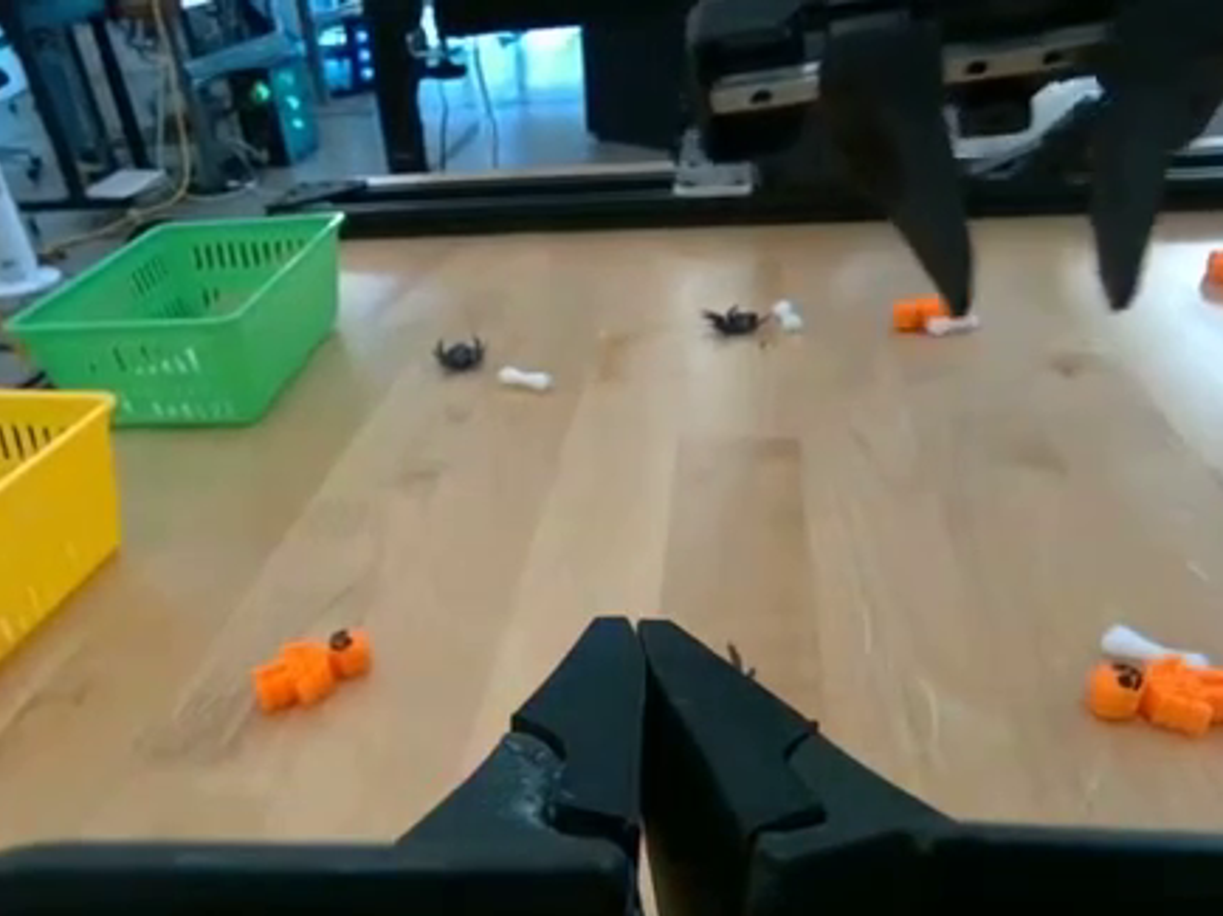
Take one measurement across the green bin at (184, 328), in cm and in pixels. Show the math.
Physical size ≈ 14.9 cm
Edges: (12, 319), (333, 319)
Size in pixels = 333 - 12 = 321 px
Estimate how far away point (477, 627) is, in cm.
28.4
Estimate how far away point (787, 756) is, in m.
0.069
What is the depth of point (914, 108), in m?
0.231
